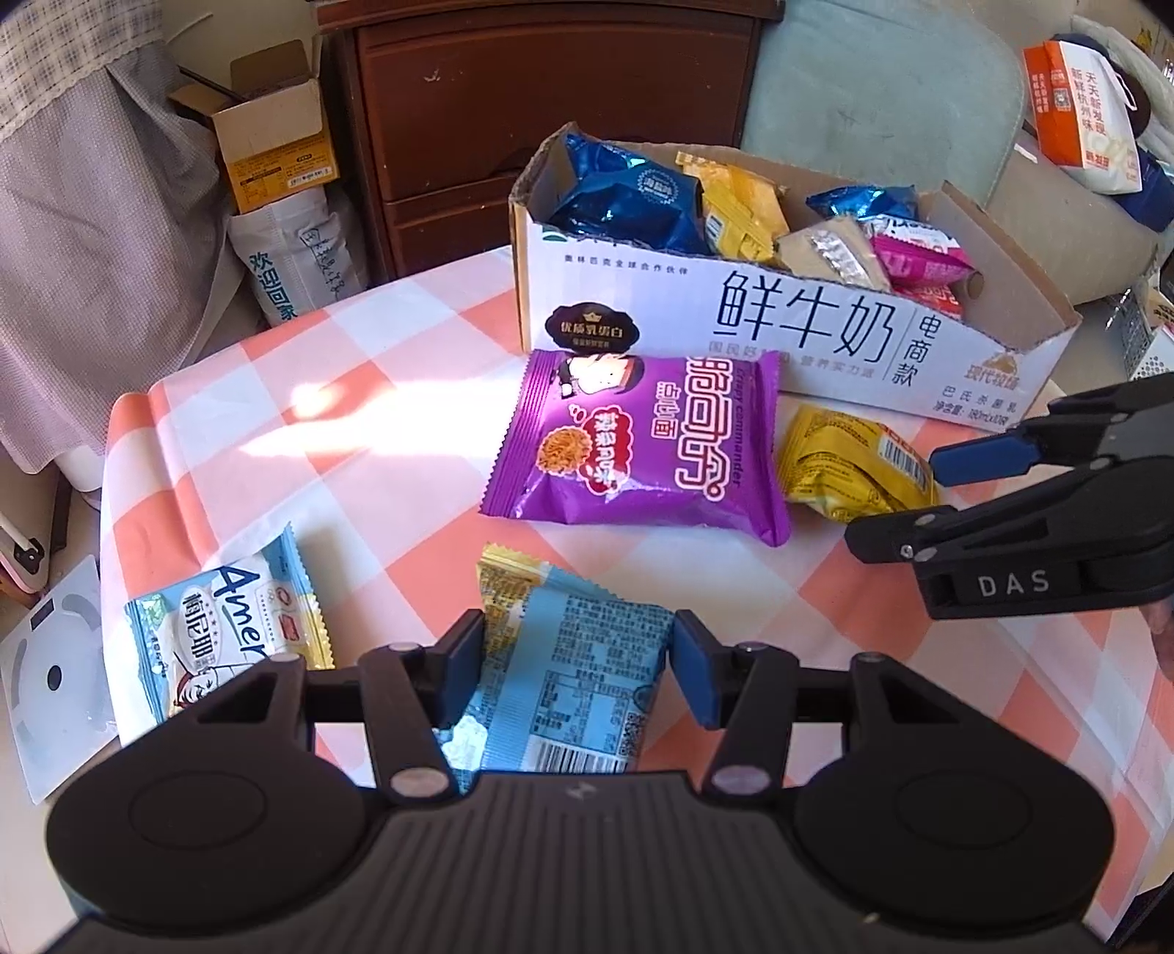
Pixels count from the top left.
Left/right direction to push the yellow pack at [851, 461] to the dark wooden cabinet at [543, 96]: left.
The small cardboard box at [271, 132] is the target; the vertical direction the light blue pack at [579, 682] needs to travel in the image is up.
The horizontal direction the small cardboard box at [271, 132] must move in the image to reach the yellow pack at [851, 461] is right.
